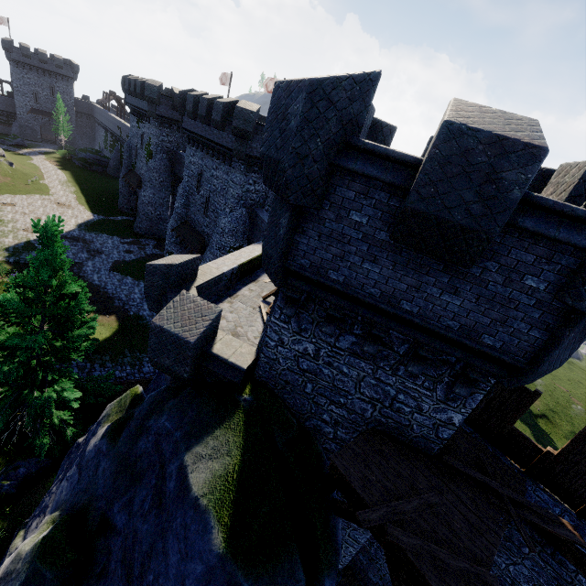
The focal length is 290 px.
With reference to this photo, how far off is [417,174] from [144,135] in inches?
1630

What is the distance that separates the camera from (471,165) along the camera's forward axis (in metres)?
4.02

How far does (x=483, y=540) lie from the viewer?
18.4ft

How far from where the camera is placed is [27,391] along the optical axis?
1120 cm

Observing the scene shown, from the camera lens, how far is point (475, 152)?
3.96 m

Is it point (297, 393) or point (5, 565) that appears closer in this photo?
point (297, 393)

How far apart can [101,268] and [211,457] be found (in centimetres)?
2851

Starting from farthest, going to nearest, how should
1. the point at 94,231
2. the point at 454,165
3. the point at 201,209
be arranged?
the point at 94,231 → the point at 201,209 → the point at 454,165

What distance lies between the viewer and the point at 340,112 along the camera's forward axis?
4656 mm

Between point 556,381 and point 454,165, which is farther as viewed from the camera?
point 556,381

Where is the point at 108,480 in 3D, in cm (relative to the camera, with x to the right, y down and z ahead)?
(-516, 524, 820)

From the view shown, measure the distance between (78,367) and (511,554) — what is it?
2073cm

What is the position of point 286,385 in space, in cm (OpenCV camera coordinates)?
(-18, 248, 783)

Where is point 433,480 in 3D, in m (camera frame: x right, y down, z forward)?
(3.09, 4.11, 6.44)

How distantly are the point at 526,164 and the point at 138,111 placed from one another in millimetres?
44519

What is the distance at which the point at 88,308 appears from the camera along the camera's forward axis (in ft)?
37.8

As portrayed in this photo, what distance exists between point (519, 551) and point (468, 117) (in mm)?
9541

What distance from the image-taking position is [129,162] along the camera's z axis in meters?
41.2

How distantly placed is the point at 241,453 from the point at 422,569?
388 centimetres

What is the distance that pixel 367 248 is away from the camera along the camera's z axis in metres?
5.39

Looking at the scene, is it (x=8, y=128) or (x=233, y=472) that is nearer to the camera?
(x=233, y=472)

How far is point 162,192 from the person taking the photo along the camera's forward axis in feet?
122

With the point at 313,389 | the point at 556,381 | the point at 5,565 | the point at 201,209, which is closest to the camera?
the point at 313,389
